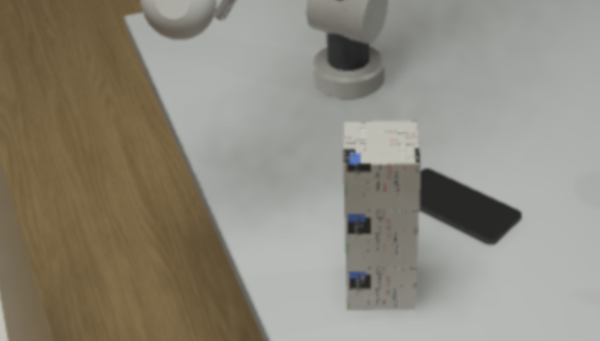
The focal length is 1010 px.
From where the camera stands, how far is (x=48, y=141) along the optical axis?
2445mm

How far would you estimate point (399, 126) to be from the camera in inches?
40.00

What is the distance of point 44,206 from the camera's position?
2257 millimetres

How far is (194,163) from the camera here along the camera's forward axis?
1.316 meters

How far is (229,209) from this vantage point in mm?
1241

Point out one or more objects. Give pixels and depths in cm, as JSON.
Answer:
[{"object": "box", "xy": [382, 214], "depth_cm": 101.0}, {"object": "phone", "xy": [465, 207], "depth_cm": 121.0}]

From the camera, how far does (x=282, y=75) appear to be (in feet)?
4.826
